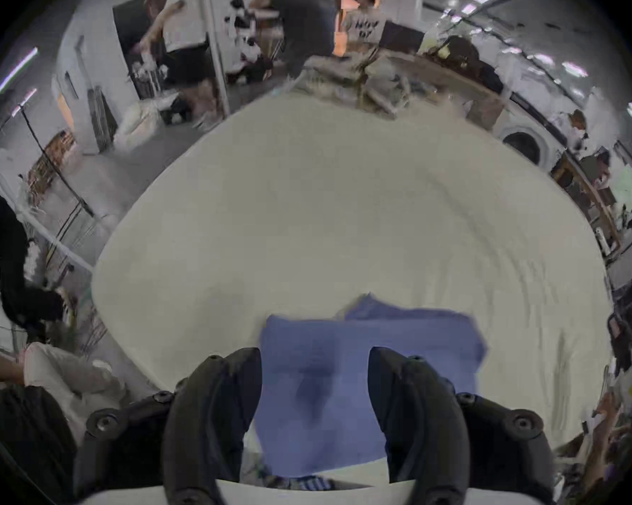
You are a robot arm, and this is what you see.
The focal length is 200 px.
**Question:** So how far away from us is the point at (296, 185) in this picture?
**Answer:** 13.3 in

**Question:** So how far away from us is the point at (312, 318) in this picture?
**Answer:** 8.6 in

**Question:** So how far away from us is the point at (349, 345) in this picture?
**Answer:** 7.8 in

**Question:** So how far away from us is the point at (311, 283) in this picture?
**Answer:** 9.4 in

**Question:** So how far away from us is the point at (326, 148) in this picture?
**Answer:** 16.1 in

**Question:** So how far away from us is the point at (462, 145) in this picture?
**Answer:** 19.2 in

